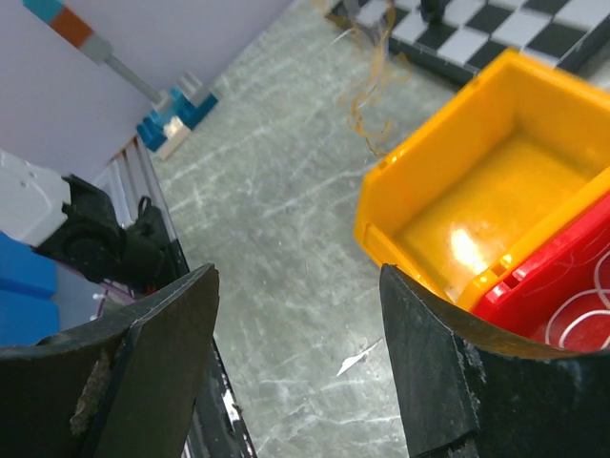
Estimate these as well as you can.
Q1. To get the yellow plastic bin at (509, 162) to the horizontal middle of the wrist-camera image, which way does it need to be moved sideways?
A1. left

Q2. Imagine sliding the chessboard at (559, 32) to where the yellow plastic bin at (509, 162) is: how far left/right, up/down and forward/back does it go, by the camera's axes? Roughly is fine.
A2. left: 2 in, then down: 4 in, then back: 0 in

